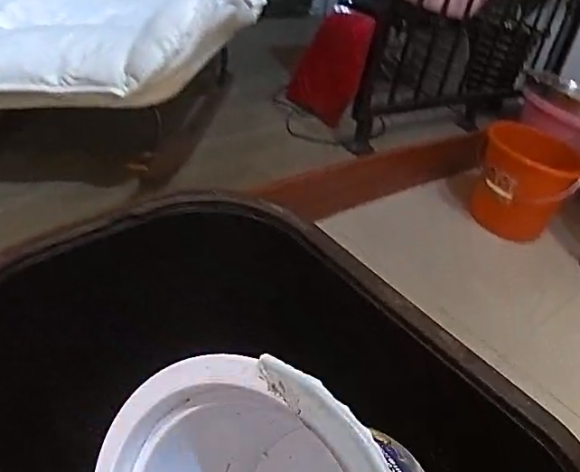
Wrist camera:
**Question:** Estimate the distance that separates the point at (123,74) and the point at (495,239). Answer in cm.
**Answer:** 107.2 cm

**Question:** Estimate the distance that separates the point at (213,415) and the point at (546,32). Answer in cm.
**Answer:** 197.7 cm

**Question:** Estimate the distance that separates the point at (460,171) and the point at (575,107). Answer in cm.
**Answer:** 43.7 cm

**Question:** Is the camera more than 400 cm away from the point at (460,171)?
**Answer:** No

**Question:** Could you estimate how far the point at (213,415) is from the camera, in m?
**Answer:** 0.128 m

